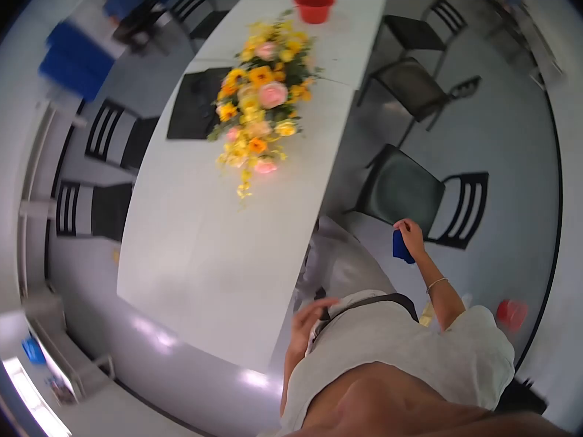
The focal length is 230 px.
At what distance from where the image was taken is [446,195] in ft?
3.087

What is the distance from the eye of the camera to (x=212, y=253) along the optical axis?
0.795 m

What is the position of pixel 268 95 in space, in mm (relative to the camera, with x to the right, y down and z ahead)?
(-69, -353, 584)

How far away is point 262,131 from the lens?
0.636m

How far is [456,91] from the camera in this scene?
846 mm

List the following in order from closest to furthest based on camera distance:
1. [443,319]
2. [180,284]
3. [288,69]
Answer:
[443,319] < [288,69] < [180,284]

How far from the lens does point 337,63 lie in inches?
28.37

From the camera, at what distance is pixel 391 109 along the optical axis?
1552 millimetres

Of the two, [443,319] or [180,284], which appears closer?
[443,319]

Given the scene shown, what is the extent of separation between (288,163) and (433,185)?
2.576 ft

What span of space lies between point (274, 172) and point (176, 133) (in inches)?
17.24

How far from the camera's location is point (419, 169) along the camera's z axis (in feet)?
3.317

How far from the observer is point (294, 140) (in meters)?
0.737

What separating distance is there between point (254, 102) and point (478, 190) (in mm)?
940

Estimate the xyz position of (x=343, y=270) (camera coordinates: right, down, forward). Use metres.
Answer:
(0.165, 0.164, 0.697)

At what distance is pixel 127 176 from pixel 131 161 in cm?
10.6

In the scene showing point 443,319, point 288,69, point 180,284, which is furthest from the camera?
point 180,284

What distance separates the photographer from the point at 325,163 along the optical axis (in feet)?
2.438

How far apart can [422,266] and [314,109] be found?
0.601 m

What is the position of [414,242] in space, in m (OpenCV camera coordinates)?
(0.324, 0.062, 0.534)

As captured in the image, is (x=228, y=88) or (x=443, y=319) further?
(x=228, y=88)

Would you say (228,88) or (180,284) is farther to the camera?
(180,284)

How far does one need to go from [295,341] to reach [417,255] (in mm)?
370
